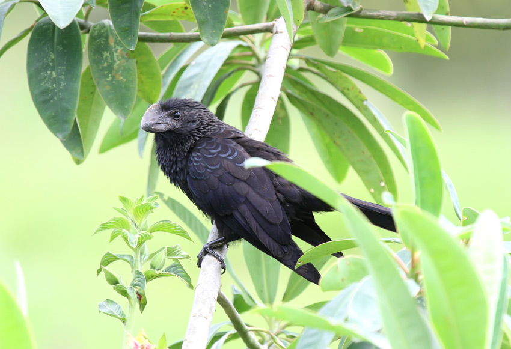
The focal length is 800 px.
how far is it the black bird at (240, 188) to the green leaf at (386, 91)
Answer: 20.3 cm.
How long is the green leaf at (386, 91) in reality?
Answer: 15.8 cm.
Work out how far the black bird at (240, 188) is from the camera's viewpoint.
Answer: 82.0 cm.
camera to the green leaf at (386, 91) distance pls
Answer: 88.7 cm.
